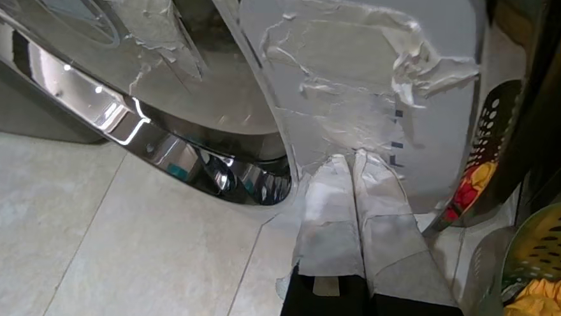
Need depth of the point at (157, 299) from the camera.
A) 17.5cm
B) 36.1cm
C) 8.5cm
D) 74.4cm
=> D
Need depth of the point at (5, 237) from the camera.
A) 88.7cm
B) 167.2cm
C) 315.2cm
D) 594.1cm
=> A
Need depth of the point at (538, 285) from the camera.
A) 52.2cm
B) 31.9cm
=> A
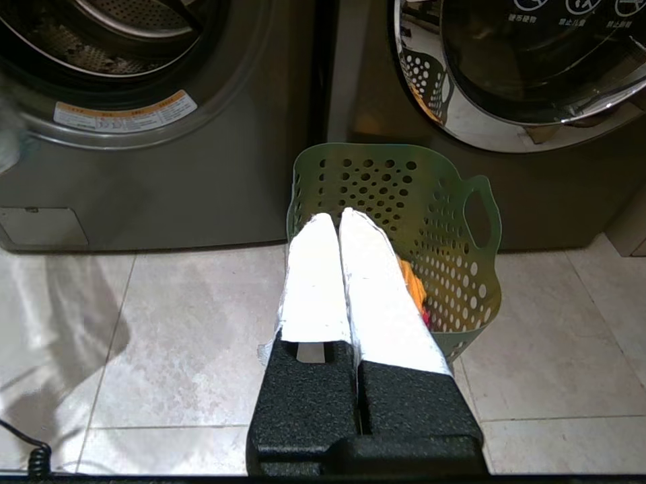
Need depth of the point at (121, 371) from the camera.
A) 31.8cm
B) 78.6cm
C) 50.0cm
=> B
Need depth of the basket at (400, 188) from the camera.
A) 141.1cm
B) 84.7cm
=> B
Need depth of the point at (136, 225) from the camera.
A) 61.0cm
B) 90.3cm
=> B
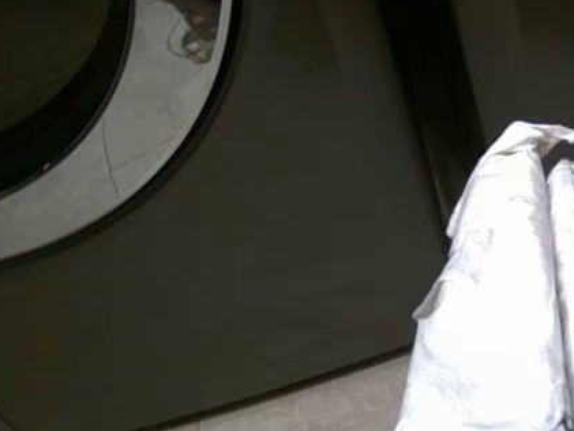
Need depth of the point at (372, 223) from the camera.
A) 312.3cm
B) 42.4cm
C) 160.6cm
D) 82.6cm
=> D
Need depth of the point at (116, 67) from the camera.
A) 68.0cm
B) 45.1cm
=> A
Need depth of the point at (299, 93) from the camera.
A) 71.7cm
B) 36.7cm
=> A
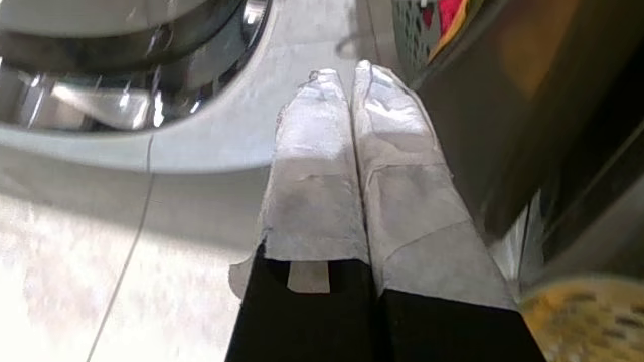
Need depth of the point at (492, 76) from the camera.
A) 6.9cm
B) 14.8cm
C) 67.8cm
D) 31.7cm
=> D
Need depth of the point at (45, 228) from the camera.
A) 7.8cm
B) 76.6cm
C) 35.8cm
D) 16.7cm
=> B
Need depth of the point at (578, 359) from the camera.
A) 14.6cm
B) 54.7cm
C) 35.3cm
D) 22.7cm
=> B
